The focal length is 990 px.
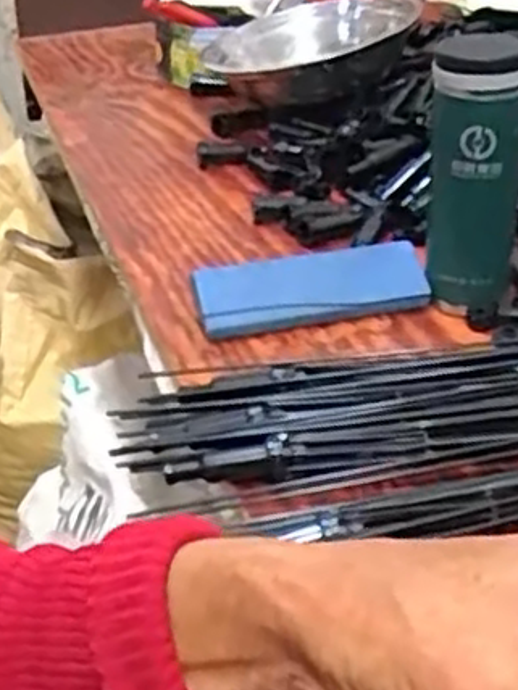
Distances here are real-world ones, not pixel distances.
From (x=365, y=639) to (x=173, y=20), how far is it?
102.6cm

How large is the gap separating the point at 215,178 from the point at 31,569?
0.648 metres

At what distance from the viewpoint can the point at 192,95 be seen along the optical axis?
115.9 cm

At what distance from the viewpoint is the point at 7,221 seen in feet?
4.782

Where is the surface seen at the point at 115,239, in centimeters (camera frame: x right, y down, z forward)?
(-12.2, -9.1, 83.7)

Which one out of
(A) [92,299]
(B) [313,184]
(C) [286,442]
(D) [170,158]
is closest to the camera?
(C) [286,442]

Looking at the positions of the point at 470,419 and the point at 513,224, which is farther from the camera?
the point at 513,224

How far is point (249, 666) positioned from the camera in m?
0.287

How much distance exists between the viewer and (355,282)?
2.341 ft

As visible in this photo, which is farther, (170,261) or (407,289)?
(170,261)

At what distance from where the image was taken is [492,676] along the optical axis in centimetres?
23.6

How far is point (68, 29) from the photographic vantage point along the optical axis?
1.402 meters

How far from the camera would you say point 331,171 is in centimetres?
88.8

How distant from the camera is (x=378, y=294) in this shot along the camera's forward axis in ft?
2.325

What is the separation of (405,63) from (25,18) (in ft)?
2.135

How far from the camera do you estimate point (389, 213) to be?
2.670 ft

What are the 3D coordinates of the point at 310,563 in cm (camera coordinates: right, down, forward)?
(1.4, 5.8, 27.5)

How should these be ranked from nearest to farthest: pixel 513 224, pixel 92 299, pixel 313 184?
pixel 513 224 → pixel 313 184 → pixel 92 299

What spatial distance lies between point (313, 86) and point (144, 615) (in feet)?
2.536

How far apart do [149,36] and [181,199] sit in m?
0.535

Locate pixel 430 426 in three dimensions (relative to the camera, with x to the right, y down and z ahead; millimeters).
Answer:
(97, 45, 576)

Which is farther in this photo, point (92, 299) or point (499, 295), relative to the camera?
point (92, 299)

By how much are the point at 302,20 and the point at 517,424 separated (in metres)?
0.684
